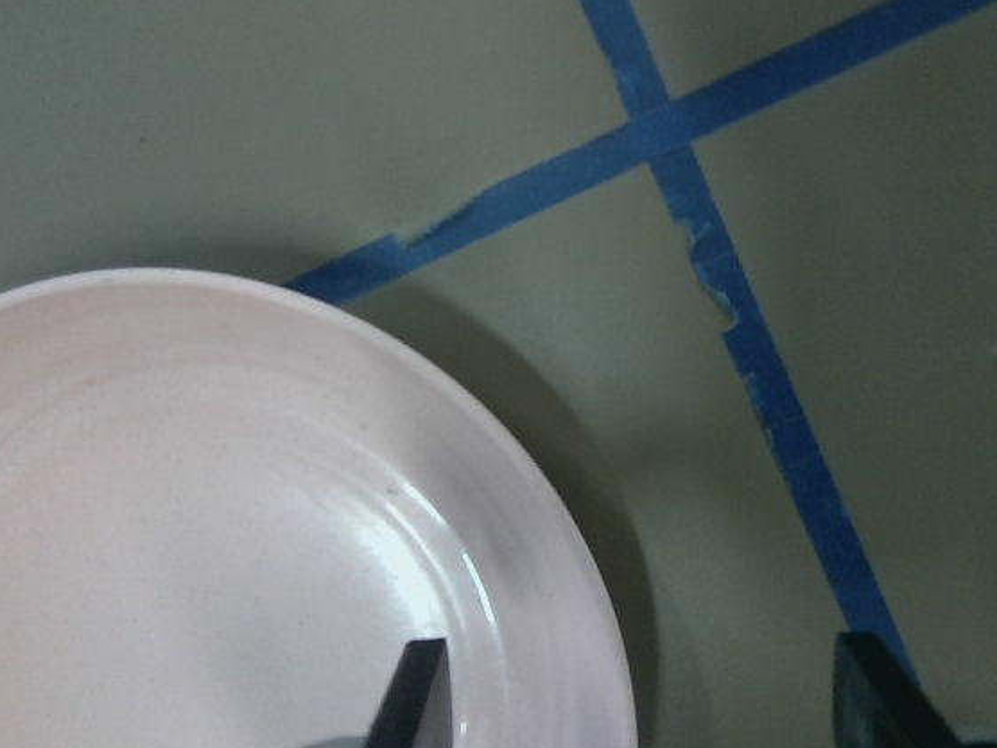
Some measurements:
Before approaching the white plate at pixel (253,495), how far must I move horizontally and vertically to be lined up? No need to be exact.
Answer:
Correction is 88 mm left and 25 mm up.
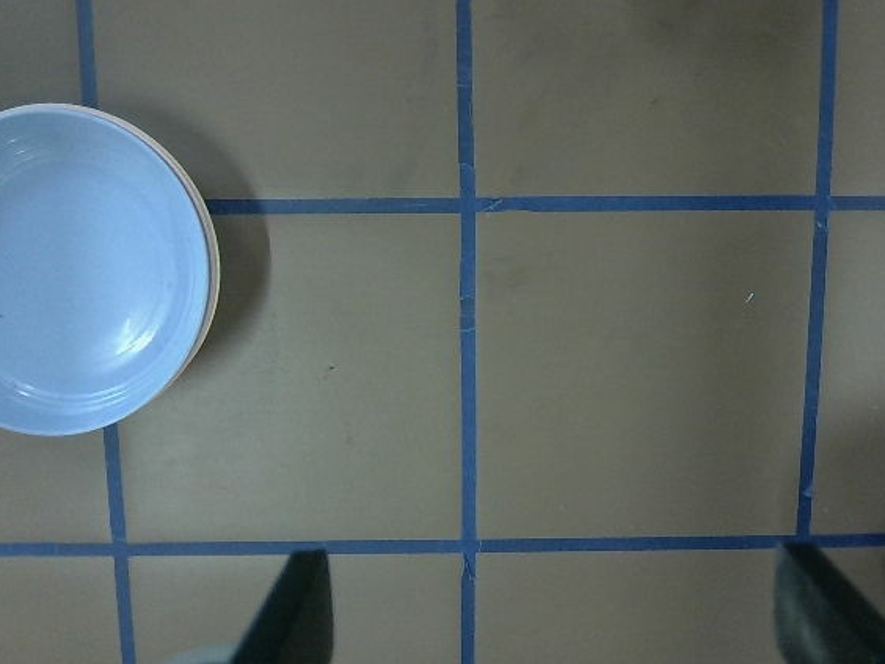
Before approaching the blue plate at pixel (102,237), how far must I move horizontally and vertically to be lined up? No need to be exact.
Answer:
Correction is 273 mm left and 69 mm up.
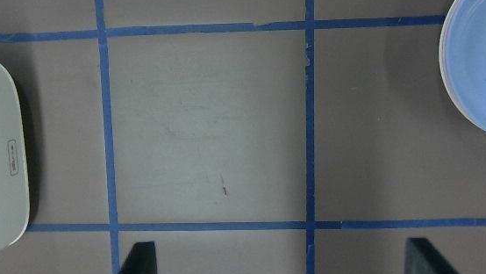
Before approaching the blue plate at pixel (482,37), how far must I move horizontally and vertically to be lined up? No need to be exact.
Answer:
Correction is 252 mm right and 99 mm up.
